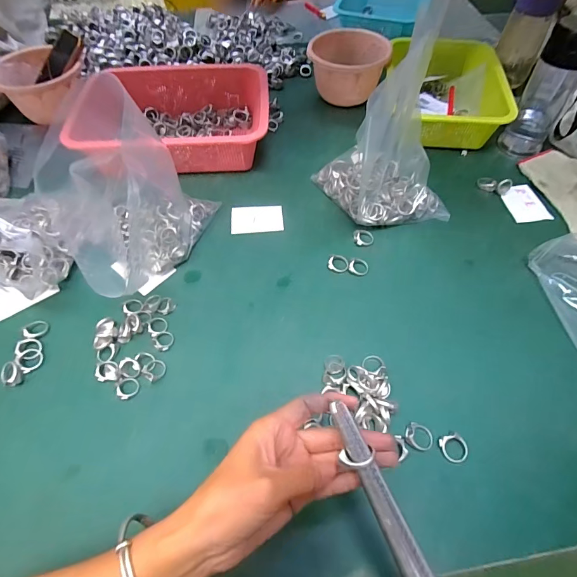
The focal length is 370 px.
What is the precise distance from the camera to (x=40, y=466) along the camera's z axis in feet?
1.172

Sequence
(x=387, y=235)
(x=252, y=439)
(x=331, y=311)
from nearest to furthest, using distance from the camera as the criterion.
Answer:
(x=252, y=439), (x=331, y=311), (x=387, y=235)

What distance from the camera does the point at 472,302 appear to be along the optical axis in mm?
464

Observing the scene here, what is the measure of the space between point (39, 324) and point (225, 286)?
0.224 metres

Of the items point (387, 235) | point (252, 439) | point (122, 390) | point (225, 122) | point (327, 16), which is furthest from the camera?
point (327, 16)

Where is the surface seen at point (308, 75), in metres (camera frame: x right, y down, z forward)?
(0.042, -0.450, 0.780)

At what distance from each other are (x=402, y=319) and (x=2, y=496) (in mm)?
448

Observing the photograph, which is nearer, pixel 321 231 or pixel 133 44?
pixel 321 231

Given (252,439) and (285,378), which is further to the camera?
(285,378)

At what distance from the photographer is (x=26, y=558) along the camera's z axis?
32.2 cm

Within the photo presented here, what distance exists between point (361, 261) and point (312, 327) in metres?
0.117

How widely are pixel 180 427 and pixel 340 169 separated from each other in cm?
41.3

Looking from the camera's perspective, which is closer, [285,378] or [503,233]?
[285,378]

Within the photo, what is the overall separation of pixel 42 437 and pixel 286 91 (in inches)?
27.80

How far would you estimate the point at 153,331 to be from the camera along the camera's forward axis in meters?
0.433

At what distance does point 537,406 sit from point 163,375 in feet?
1.310

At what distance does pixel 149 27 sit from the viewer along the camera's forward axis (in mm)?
713

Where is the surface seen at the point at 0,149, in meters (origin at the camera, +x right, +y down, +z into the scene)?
(-0.467, -0.224, 0.600)

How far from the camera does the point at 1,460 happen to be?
36.1 centimetres

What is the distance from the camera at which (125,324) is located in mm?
435

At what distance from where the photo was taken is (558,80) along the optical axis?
623mm

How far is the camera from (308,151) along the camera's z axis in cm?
63.4

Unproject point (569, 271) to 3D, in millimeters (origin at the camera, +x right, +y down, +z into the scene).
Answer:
(352, -22, 465)
